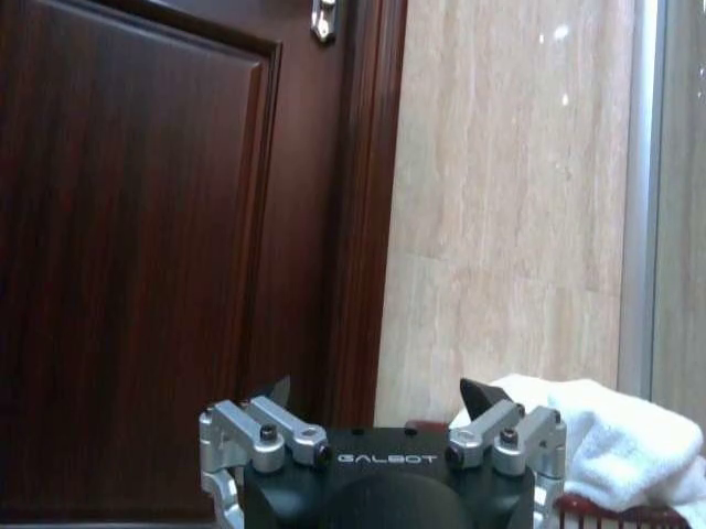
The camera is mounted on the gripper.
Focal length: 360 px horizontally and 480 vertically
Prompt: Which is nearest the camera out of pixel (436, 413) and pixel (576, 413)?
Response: Pixel (576, 413).

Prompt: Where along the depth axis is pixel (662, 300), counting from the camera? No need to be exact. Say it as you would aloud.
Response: Seventy-two centimetres.

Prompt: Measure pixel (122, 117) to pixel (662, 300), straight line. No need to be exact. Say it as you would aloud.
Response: One hundred two centimetres.

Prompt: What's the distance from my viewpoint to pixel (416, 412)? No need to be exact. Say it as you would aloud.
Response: Fifty-six centimetres.

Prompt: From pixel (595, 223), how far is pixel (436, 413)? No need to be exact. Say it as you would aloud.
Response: Forty-two centimetres.

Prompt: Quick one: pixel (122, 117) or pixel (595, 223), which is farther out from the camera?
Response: Pixel (595, 223).

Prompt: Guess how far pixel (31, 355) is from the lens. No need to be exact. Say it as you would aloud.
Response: Fifty-two centimetres.

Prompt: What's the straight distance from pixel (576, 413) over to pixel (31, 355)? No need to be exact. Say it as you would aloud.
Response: Seventy-three centimetres.

